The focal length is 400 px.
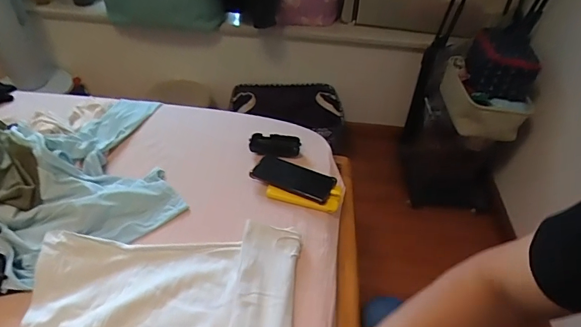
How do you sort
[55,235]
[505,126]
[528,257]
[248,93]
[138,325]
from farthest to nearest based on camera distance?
1. [248,93]
2. [505,126]
3. [55,235]
4. [138,325]
5. [528,257]

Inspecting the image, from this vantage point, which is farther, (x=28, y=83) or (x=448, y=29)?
(x=28, y=83)

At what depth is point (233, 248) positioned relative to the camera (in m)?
0.673

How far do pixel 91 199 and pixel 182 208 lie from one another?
0.155 meters

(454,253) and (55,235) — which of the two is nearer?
(55,235)

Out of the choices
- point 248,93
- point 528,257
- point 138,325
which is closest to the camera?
point 528,257

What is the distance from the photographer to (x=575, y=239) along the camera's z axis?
14.75 inches

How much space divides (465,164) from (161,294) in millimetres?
1086

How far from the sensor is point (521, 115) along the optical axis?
1.152m

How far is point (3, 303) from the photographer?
0.618m

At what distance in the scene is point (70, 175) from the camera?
72.3 centimetres

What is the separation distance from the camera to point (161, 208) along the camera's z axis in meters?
0.734

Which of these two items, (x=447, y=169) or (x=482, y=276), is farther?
(x=447, y=169)

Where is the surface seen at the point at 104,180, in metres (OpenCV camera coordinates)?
(-0.361, 0.033, 0.768)

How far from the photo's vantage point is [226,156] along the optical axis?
0.850 m

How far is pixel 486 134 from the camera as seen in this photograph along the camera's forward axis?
121.2 centimetres

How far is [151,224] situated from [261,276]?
23.3 centimetres

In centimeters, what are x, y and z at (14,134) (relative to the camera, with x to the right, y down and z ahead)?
(-51.9, -5.5, 73.9)

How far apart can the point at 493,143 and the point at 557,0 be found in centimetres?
43.1

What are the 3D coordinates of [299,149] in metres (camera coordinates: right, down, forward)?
(0.019, -0.029, 0.847)

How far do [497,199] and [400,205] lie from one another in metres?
0.319

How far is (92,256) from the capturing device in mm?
650

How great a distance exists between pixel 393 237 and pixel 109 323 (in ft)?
3.420
